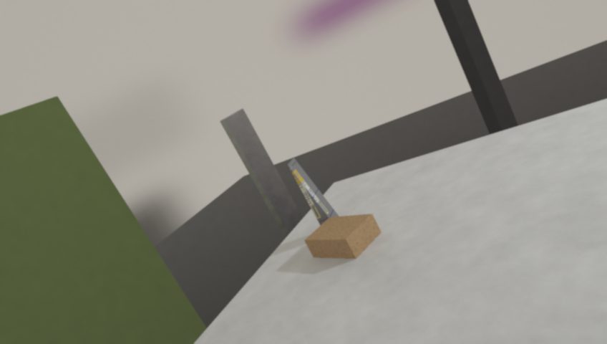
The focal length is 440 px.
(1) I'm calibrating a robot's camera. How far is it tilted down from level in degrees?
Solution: 12°
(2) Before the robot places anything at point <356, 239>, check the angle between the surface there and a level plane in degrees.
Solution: 90°
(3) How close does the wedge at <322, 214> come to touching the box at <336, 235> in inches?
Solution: 0.2 inches
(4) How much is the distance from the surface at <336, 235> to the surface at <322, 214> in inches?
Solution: 4.5 inches
